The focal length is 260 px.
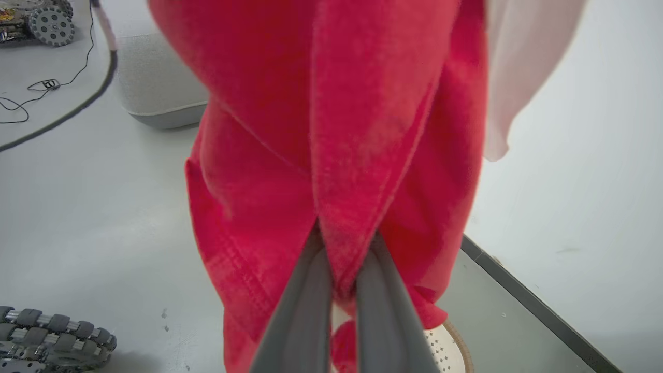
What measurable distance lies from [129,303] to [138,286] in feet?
0.097

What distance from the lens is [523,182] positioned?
48.4 cm

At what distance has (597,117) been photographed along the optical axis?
36.4 cm

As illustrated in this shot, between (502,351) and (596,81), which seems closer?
(596,81)

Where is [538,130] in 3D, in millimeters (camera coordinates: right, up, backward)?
(360, 96, -438)

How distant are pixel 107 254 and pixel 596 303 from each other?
0.896m

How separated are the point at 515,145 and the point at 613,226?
0.193m

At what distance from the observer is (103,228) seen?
51.9 cm

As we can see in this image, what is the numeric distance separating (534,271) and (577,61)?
1.272 ft

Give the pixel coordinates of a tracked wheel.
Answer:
[52,337]

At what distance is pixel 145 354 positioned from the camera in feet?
1.261

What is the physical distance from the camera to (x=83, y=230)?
511 millimetres

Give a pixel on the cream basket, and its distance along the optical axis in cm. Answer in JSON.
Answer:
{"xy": [447, 350], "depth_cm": 39.0}

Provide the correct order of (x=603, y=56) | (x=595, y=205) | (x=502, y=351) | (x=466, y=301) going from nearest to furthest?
(x=603, y=56) → (x=595, y=205) → (x=502, y=351) → (x=466, y=301)

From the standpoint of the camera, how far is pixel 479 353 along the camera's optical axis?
0.510 m

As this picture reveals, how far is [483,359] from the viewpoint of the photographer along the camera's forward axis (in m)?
0.502

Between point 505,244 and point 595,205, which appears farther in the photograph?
point 505,244

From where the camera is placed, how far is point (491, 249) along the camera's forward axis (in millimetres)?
582

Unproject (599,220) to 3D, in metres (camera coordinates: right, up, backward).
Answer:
(0.428, -0.055, -0.395)
